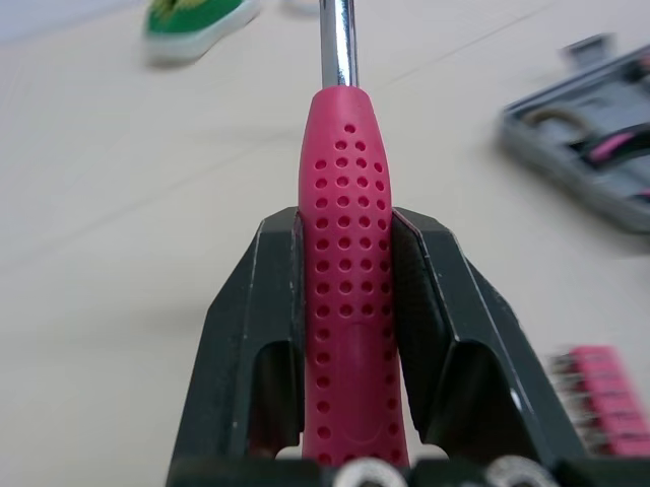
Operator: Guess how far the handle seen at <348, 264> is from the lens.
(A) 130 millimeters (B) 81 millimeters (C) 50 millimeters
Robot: B
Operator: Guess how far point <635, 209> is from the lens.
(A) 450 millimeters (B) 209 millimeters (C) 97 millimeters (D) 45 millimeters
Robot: B
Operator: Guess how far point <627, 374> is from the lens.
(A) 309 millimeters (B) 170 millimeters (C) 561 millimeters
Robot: B
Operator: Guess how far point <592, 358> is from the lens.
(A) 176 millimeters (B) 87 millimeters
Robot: A
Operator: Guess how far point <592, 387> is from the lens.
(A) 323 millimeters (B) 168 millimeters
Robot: B
